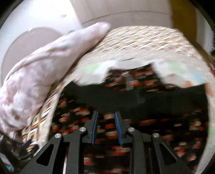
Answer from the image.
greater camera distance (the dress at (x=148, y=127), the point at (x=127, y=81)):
the point at (x=127, y=81)
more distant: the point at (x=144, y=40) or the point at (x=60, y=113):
the point at (x=144, y=40)
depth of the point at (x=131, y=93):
227 mm
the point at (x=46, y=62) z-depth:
331 mm
